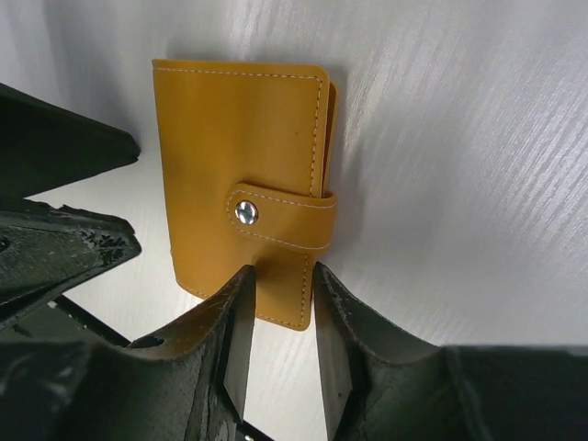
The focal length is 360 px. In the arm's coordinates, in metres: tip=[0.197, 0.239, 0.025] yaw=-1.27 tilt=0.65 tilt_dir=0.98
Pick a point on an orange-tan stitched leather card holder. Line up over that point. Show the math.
Orange-tan stitched leather card holder: pixel (245, 128)
Spot straight below the gripper: (284, 272)
Error right in the image ≈ -0.014 m
Error up in the image ≈ 0.058 m
Image right, in the arm's axes = (cos(yaw), sin(yaw)) = (cos(-1.27), sin(-1.27)) = (0.296, -0.955)
Image up, in the arm's axes = (-sin(yaw), cos(yaw)) = (0.955, 0.296)
Move = error right * image right + error up * image up = -0.014 * (0.296, -0.955) + 0.058 * (0.955, 0.296) = (0.051, 0.031) m
Goal = tip + move = (0.197, 0.239) + (0.051, 0.031) = (0.248, 0.270) m
Distance to move = sqrt(0.051^2 + 0.031^2) = 0.060 m
Already lined up (within 0.02 m)? 0.060 >= 0.02, so no
